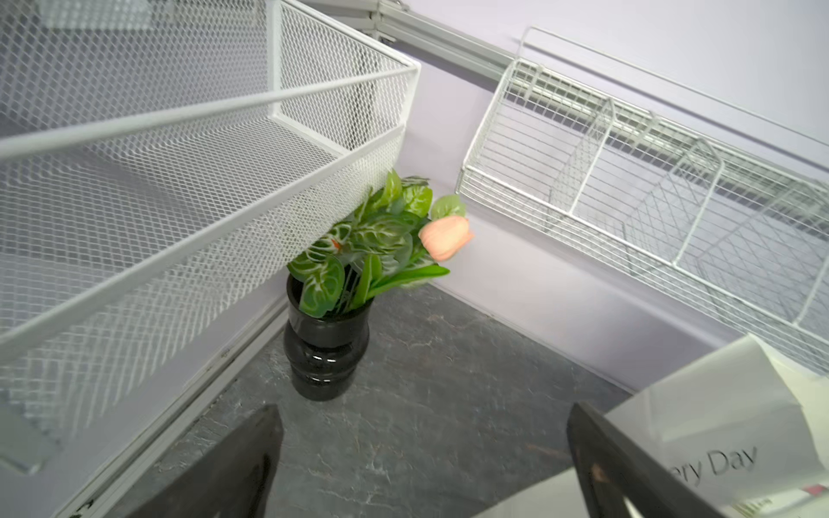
**how much do we shift the wrist sideways to center the fingers on the bag at [732, 421]
Answer in centimeters.**
My estimate is 30.2 cm to the right.

**Tool tip moves 20 cm along its heading. Still short of the bag at [732, 421] afterwards? Return a boolean.**
false

**vertical offset, wrist-cam image, gripper line to the bag at [732, 421]
Answer in centimeters.**
17.1 cm down relative to the gripper axis.

